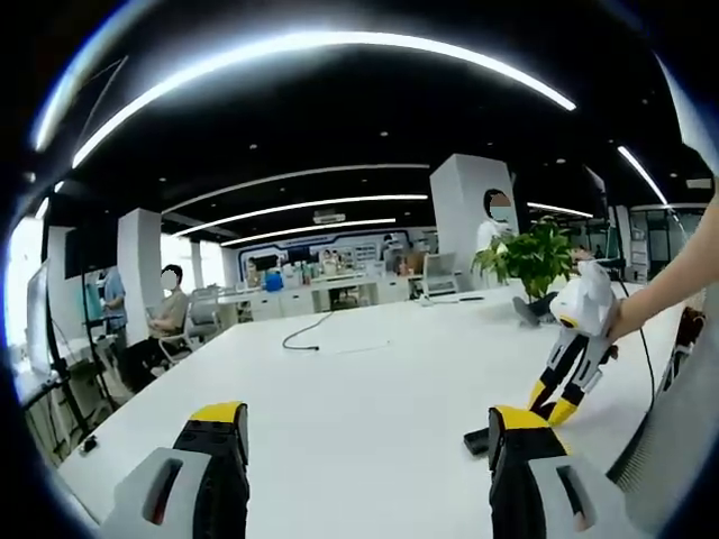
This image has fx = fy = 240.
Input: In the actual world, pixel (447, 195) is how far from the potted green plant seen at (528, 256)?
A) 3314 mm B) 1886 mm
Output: A) 3314 mm
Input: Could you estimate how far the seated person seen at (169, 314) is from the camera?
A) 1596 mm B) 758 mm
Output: A) 1596 mm
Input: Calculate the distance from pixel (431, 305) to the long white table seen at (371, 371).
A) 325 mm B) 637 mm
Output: B) 637 mm
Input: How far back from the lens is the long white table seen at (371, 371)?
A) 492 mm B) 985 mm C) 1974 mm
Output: A) 492 mm
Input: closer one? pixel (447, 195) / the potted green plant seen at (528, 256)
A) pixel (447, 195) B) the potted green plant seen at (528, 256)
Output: B) the potted green plant seen at (528, 256)
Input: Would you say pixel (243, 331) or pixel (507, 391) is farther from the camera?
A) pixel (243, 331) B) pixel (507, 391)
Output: A) pixel (243, 331)
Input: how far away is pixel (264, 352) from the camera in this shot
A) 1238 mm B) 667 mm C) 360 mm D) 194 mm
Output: B) 667 mm
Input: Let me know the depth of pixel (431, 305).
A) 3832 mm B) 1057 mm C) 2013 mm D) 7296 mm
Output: B) 1057 mm
